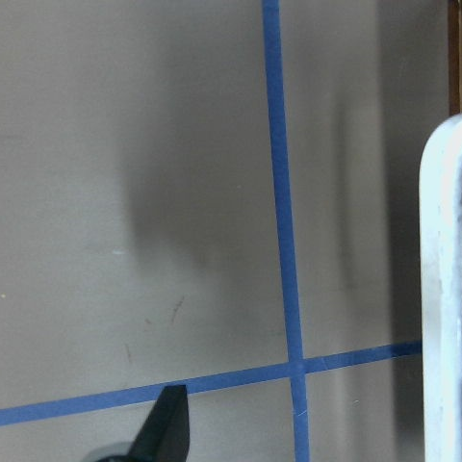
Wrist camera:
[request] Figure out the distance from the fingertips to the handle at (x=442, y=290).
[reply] about 5.7 cm
